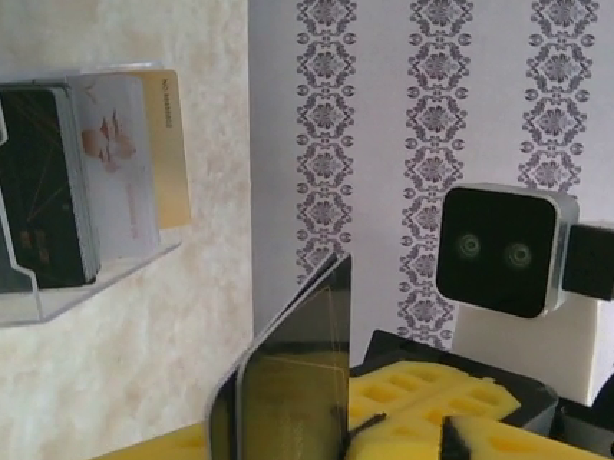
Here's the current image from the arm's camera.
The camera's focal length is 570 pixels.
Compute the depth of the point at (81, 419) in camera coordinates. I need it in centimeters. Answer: Around 35.7 cm.
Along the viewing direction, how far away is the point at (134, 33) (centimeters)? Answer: Around 39.3 cm.
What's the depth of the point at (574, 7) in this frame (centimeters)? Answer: Around 59.2 cm.
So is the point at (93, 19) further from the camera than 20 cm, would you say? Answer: Yes.
